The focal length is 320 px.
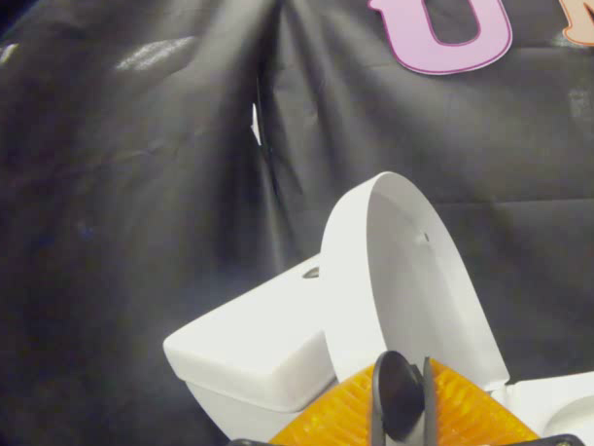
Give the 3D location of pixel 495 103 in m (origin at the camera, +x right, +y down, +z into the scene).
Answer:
(0.380, -0.297, 0.521)

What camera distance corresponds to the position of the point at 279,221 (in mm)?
695

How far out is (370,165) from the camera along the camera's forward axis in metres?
0.69

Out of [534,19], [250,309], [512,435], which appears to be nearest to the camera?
[512,435]

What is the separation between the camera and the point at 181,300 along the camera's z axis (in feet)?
1.94

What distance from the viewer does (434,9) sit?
0.54 m

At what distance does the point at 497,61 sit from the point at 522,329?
0.70m

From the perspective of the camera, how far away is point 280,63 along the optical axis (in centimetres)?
70.6

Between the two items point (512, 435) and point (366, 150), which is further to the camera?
point (366, 150)

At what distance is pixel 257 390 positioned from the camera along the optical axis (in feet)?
0.45

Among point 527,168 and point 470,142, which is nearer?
point 527,168

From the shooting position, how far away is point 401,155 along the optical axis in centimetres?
65.7

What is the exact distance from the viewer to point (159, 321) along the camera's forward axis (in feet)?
1.88

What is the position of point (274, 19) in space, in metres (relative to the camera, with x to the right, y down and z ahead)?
(-0.122, -0.618, 0.700)

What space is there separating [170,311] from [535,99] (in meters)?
0.88

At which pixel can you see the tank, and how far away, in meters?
(251, 351), 0.153 meters

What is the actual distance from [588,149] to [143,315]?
38.04 inches

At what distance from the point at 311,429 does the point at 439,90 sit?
70.9 cm
